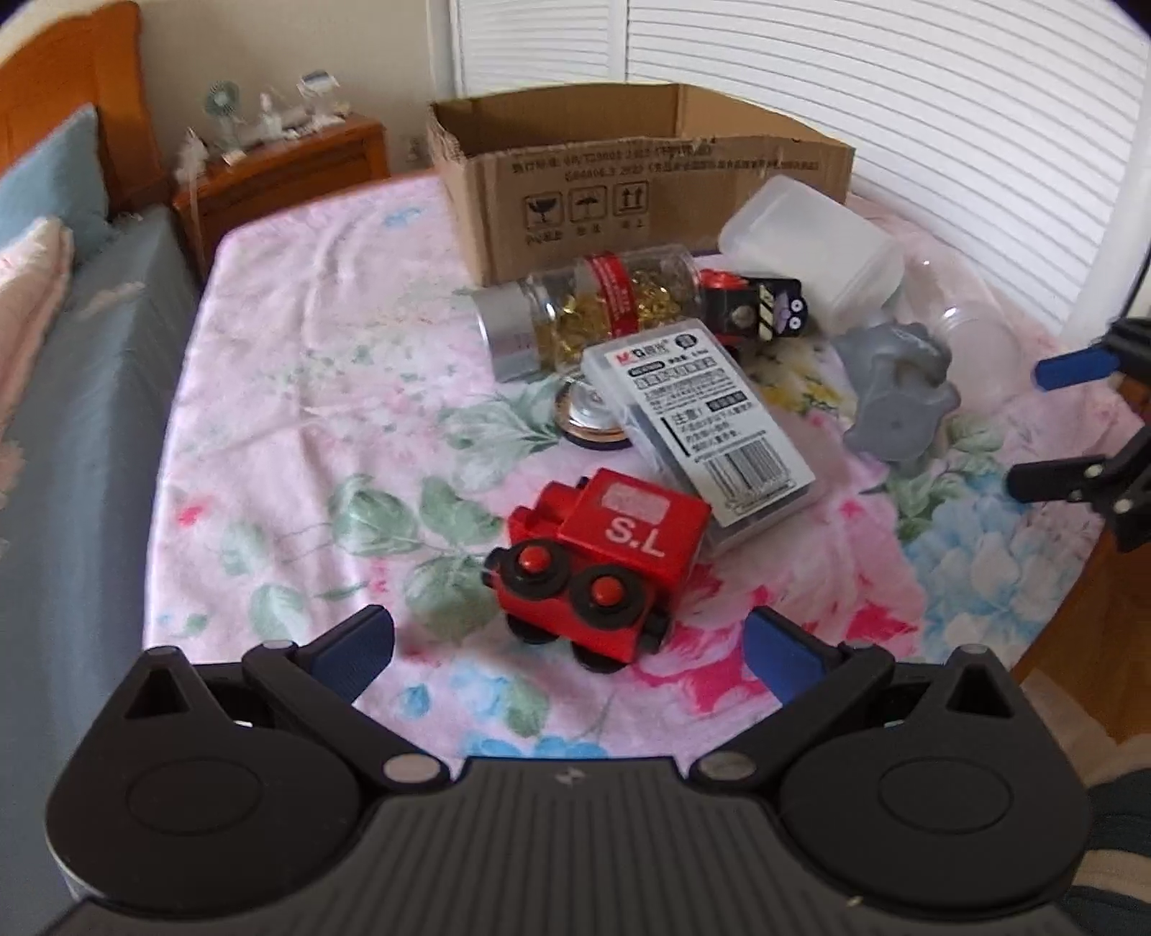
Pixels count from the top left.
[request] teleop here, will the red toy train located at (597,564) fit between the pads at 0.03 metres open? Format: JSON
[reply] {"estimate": false}
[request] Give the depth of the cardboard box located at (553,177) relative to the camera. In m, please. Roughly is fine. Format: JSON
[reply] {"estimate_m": 0.23}
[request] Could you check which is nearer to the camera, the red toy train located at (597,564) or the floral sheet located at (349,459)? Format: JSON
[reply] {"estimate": "red toy train"}
